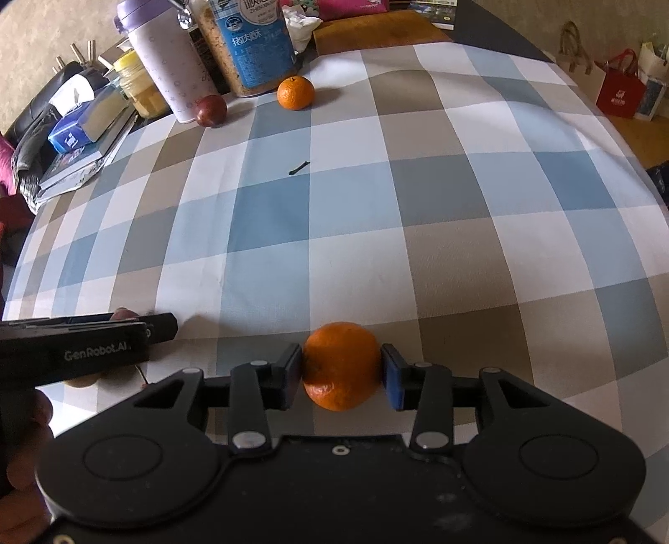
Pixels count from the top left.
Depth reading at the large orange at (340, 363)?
12.2 centimetres.

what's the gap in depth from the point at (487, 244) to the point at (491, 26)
15.9 centimetres.

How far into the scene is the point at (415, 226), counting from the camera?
20.4 centimetres.

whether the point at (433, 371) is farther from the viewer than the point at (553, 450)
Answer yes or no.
Yes.

